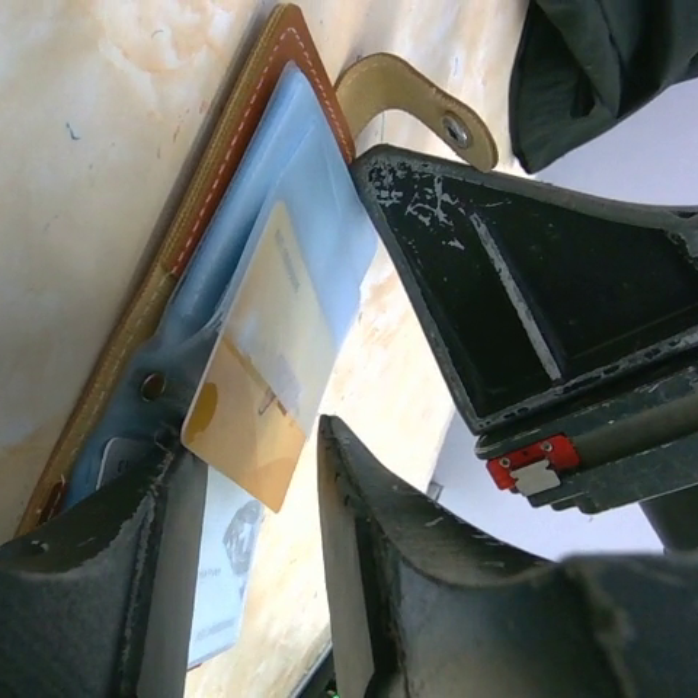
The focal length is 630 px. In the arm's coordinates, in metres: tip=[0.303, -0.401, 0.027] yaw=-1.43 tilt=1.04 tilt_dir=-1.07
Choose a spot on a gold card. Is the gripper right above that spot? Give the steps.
Gold card: pixel (249, 420)
Going straight down, the gripper lands at: (246, 425)
Error right in the image ~ 0.002 m
Error up in the image ~ 0.001 m
Image right, in the arm's axes = (cos(yaw), sin(yaw)) = (cos(-1.43), sin(-1.43)) = (0.140, -0.990)
Image up, in the arm's axes = (-sin(yaw), cos(yaw)) = (0.990, 0.140)
Move = error right * image right + error up * image up = 0.002 * (0.140, -0.990) + 0.001 * (0.990, 0.140) = (0.001, -0.002) m
New position = tip + move = (0.303, -0.401) + (0.001, -0.002) = (0.304, -0.403) m
Length of the move = sqrt(0.001**2 + (-0.002)**2) = 0.002 m
Lined up (within 0.02 m)? 0.002 < 0.02, so yes
